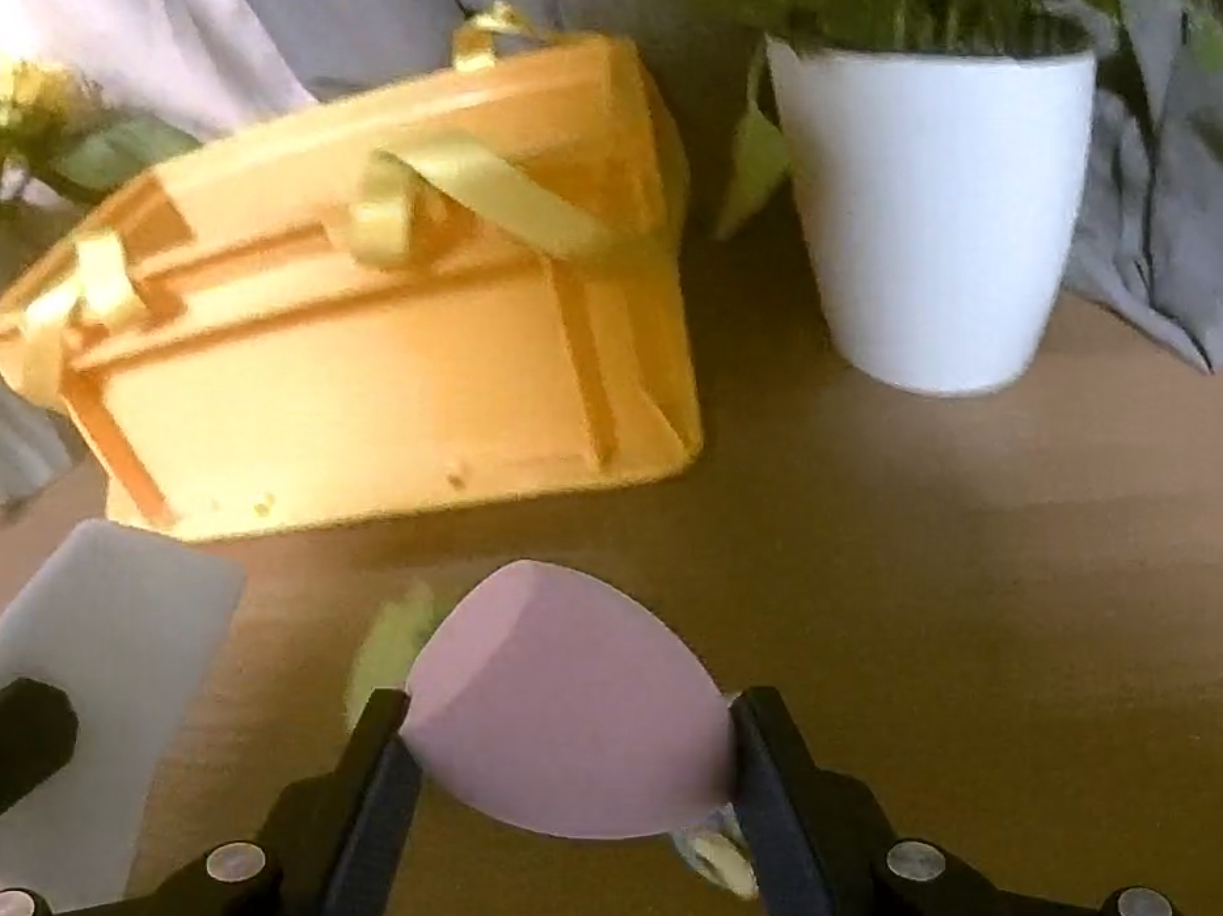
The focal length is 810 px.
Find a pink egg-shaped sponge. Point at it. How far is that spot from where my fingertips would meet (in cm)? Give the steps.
Where the fingertips would meet: at (578, 712), depth ≈ 12.9 cm
Pink egg-shaped sponge: at (566, 725), depth ≈ 9.7 cm
Forward = object depth - fingertip depth = 9.7 - 12.9 = -3.2 cm
Right of the fingertips ≈ -0.2 cm
Down from the fingertips ≈ -0.7 cm
Straight-line distance = sqrt(forward^2 + right^2 + down^2) = sqrt((-3.2)^2 + (-0.2)^2 + (-0.7)^2) = 3.3 cm
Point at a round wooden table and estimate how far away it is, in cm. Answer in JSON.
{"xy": [1148, 640], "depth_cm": 21.8}
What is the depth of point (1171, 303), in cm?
31.2
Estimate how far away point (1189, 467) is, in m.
0.26
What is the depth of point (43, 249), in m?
0.41
